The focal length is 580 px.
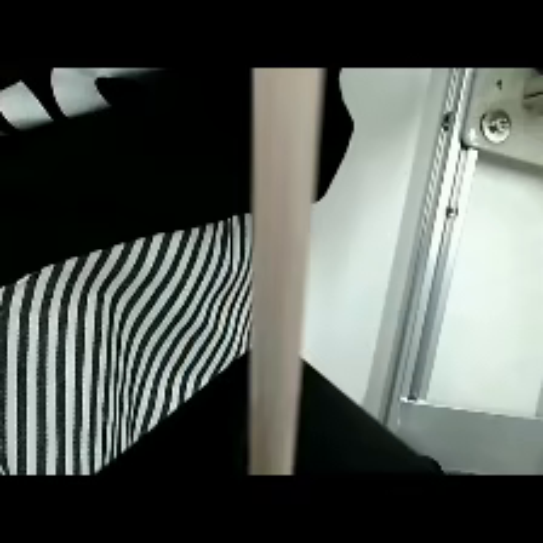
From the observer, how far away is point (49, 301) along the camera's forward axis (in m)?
0.27

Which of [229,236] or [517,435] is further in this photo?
[517,435]

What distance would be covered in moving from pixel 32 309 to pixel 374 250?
7.94 inches

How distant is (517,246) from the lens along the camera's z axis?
38.4 centimetres

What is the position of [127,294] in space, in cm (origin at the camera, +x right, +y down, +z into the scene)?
(-6.1, 0.7, 28.0)

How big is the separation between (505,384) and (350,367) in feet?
0.38

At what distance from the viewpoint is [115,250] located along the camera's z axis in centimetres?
26.8

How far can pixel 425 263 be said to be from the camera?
366 mm

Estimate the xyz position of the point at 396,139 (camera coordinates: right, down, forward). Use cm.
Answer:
(8.7, -8.7, 35.5)

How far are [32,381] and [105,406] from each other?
3.7 cm

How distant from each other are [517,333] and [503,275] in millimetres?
43

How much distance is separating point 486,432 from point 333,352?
128 millimetres

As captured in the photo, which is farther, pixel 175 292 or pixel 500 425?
pixel 500 425

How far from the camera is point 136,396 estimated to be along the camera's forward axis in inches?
11.78

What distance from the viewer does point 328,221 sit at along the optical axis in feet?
1.15

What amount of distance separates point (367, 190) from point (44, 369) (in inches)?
8.26

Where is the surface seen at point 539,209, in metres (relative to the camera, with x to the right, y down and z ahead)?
(0.189, -0.047, 0.384)

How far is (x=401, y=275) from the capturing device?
36.7 centimetres

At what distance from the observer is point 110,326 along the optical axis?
28.4 centimetres

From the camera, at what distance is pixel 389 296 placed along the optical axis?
367 mm
